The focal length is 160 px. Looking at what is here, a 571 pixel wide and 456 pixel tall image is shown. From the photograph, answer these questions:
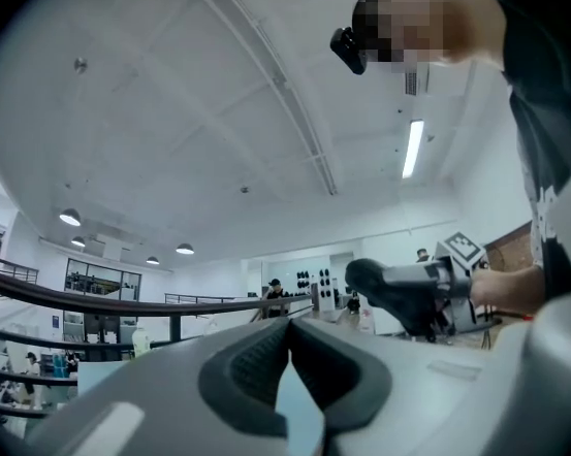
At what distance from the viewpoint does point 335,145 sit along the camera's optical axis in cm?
270.8

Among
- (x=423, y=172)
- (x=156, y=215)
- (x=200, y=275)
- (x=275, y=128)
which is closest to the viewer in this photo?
(x=275, y=128)

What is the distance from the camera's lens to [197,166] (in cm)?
308.2

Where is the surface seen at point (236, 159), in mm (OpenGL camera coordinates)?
(-997, 1428, -3037)

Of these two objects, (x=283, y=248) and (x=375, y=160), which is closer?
(x=375, y=160)

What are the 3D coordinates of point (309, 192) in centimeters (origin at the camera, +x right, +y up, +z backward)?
(64.7, 98.3, -420.0)

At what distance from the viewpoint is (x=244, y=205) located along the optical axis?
465.0 cm

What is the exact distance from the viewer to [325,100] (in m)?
1.923

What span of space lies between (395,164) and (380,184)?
2.128 ft

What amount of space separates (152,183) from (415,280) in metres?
4.907

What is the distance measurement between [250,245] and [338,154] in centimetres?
329.0

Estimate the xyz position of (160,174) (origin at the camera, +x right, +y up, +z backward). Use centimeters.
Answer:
(-297.4, 132.4, -309.8)

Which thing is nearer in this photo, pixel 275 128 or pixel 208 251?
pixel 275 128

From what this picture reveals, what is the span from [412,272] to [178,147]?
3.674m

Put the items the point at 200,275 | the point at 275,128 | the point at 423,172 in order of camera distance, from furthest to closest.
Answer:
the point at 200,275 > the point at 423,172 > the point at 275,128

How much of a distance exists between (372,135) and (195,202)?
4.633 meters

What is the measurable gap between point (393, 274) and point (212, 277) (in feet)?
19.467

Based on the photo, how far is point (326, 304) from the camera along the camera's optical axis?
487.7 cm

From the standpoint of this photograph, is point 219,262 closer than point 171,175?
No

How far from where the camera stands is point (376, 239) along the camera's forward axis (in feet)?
10.477

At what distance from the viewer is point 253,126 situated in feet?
7.898

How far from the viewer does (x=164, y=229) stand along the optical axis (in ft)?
17.135

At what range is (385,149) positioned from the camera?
8.534 ft
